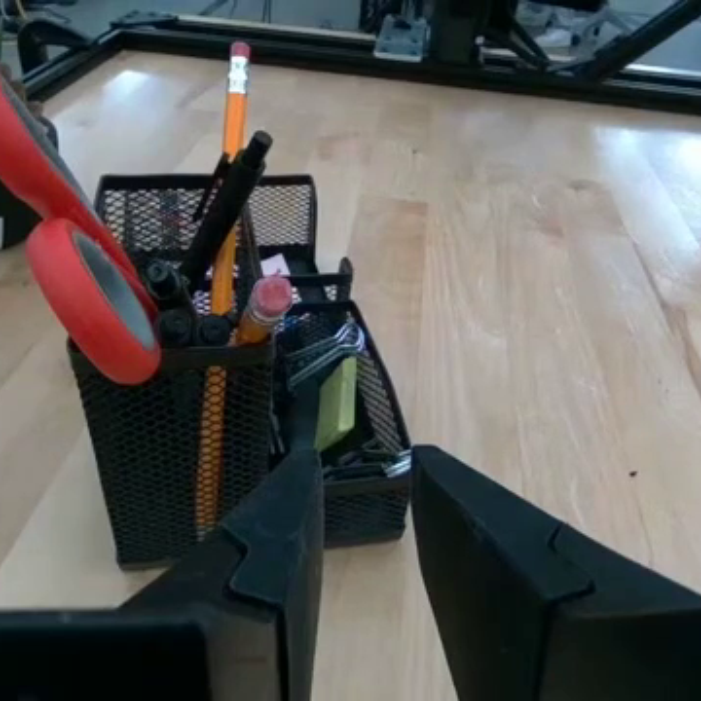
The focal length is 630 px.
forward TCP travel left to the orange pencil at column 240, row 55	167 millimeters
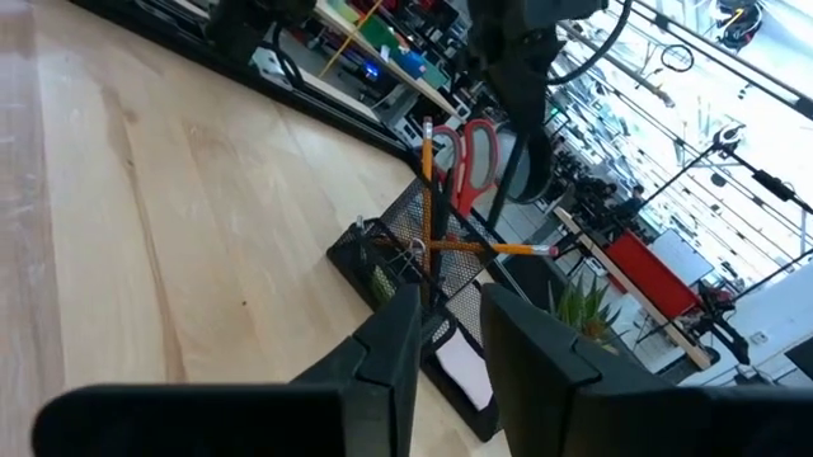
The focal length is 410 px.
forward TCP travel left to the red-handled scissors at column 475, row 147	309 millimeters
